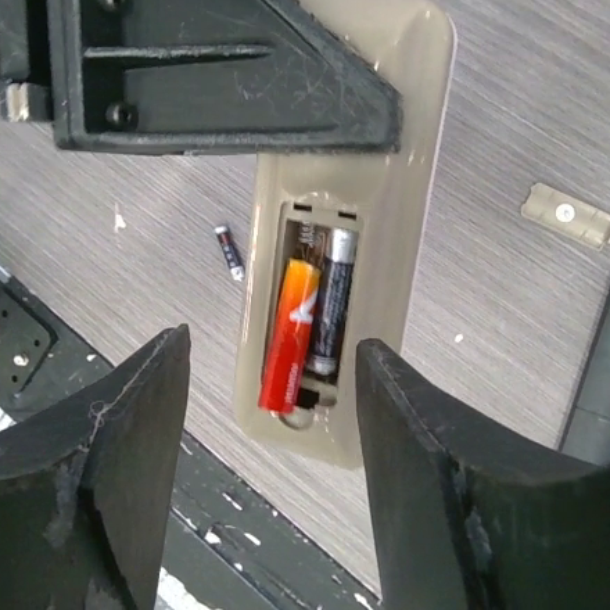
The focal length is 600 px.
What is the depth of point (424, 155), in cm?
15.4
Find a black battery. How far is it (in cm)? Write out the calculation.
Location: (341, 239)
Opposite edges: (321, 376), (343, 229)
Apparent size = √((343 - 321)² + (376 - 229)²) = 149 px
Real size ≈ 4.3 cm
Distance from the camera = focal length · real size / apparent size = 600 · 4.3 / 149 = 17.3 cm
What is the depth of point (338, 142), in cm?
14.5
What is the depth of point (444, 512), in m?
0.067
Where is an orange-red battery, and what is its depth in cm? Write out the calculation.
Location: (301, 280)
Opposite edges: (274, 410), (307, 263)
Apparent size = √((307 - 274)² + (410 - 263)²) = 151 px
Real size ≈ 4.2 cm
Distance from the camera = focal length · real size / apparent size = 600 · 4.2 / 151 = 16.7 cm
